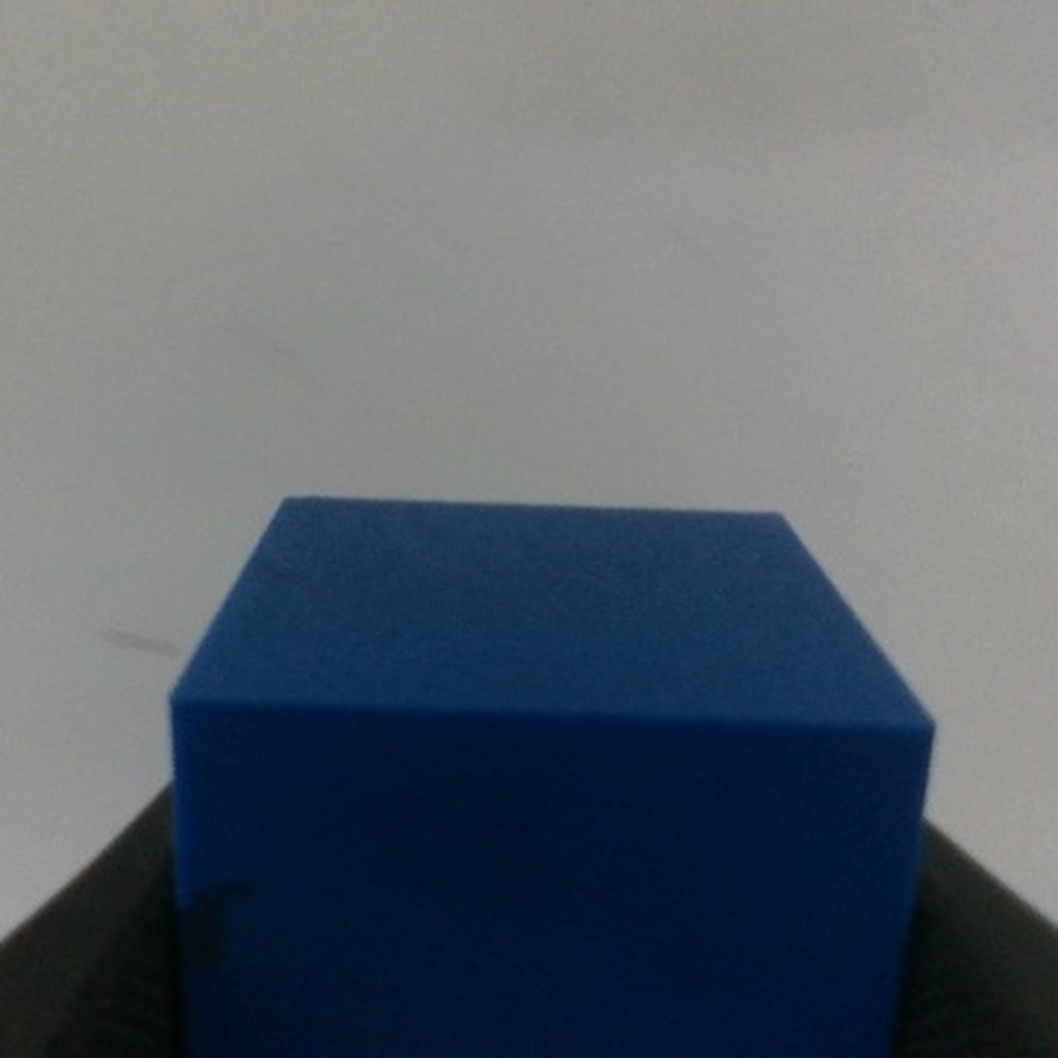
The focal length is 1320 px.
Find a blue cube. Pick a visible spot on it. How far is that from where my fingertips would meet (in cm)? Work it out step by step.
Where the fingertips would meet: pixel (512, 894), depth ~ 11.9 cm
Blue cube: pixel (556, 730), depth ~ 9.5 cm
Ahead = object depth - fingertip depth = 9.5 - 11.9 = -2.4 cm
Right of the fingertips ~ 0.2 cm
Down from the fingertips ~ -1.8 cm
Straight-line distance = sqrt(ahead**2 + right**2 + down**2) = sqrt((-2.4)**2 + 0.2**2 + (-1.8)**2) = 3.0 cm
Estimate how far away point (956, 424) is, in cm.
22.6
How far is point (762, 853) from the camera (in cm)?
9.7
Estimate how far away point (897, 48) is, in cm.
21.0
